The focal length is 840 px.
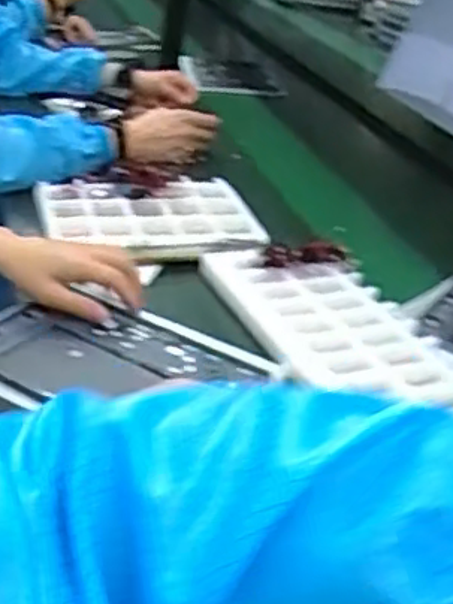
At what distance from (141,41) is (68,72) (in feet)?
1.733

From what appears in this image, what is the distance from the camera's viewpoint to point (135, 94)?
57.95 inches

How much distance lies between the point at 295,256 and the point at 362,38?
1881mm

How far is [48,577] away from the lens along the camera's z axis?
0.848ft

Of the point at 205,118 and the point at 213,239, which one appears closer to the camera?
the point at 213,239

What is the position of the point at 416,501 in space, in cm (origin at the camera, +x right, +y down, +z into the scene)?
(5.5, 5.8, 24.9)

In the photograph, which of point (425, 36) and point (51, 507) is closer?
point (51, 507)

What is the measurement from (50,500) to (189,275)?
0.695 metres

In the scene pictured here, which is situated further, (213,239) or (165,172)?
(165,172)

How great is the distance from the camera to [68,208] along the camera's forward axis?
1.023 m

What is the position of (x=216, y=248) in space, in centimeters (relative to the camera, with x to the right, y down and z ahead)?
(-1.3, -6.1, 96.4)

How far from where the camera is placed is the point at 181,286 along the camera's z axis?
94.6 cm

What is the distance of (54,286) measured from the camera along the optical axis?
82.3cm

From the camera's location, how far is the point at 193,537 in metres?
0.253

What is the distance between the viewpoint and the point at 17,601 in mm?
230

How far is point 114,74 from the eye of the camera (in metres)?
1.467

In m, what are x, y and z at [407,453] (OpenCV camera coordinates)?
(0.055, 0.046, 0.261)

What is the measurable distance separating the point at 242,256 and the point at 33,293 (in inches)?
9.59

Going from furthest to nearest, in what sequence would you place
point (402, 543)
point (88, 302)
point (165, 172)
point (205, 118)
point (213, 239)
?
1. point (205, 118)
2. point (165, 172)
3. point (213, 239)
4. point (88, 302)
5. point (402, 543)

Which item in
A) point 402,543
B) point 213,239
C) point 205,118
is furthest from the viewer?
point 205,118

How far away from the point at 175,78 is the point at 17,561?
1.337 metres

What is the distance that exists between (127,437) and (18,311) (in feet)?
1.898

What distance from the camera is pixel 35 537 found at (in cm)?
25.8
